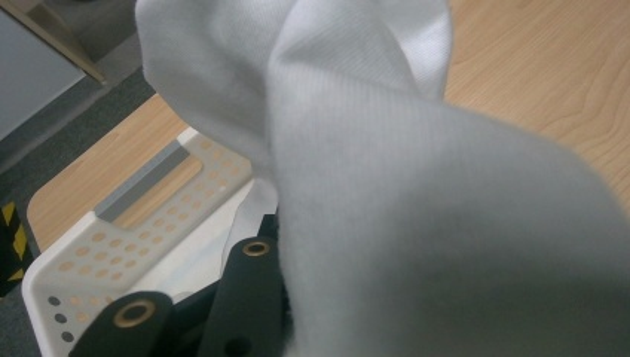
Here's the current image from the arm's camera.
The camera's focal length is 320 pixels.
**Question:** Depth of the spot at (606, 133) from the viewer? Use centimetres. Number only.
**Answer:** 25.7

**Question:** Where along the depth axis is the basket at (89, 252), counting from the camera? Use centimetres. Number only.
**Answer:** 24.0

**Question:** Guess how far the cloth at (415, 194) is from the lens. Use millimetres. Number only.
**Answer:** 61

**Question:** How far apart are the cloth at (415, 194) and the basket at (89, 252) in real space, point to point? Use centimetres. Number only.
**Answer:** 26.5

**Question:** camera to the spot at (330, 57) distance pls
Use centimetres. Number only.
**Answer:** 7.2

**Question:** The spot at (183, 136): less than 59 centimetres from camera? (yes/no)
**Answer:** Yes

